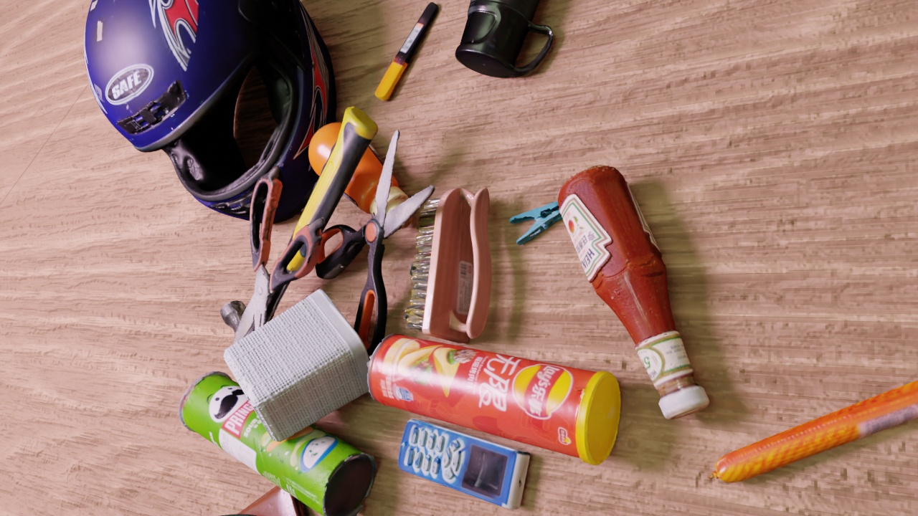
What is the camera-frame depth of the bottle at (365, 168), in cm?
70.5
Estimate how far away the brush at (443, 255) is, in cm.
61.5
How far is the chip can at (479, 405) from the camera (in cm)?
56.2
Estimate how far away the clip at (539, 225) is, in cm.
60.5
